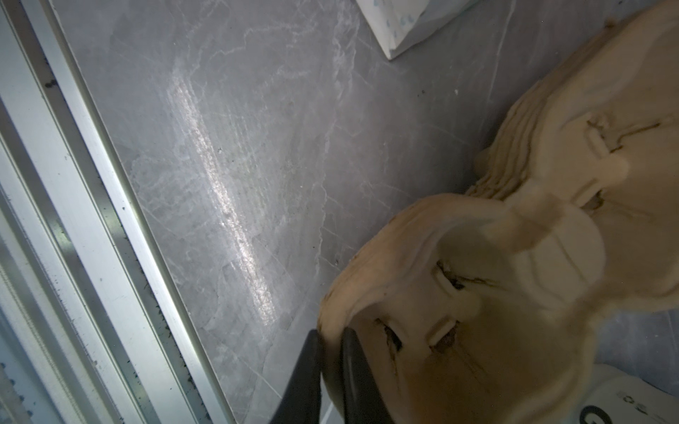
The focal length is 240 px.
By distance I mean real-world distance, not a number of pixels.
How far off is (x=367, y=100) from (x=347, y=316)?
4.48 inches

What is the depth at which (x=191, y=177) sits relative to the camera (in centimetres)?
13.9

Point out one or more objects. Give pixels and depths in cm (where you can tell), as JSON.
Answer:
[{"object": "white paper bag", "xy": [404, 25], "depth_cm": 11.4}, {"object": "takeout coffee cup", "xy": [632, 398]}, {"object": "pulp cup carrier", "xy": [478, 294]}]

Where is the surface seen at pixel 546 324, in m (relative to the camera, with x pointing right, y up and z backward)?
(0.098, -0.051, -0.108)

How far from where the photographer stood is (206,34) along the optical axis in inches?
5.16

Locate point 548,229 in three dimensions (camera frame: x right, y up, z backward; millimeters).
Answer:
(88, -9, -96)

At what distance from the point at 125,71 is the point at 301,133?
9.9 centimetres

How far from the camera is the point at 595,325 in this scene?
0.329ft

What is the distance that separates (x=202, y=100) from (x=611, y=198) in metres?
0.223

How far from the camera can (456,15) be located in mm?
137

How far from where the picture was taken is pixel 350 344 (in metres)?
0.082

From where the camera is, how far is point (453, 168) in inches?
6.05

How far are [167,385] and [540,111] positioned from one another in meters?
0.254

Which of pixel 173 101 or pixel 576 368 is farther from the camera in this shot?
pixel 173 101

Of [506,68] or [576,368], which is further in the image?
[506,68]

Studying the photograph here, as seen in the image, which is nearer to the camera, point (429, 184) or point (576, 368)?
point (576, 368)

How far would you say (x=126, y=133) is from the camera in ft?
0.437

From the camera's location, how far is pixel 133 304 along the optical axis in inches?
5.77
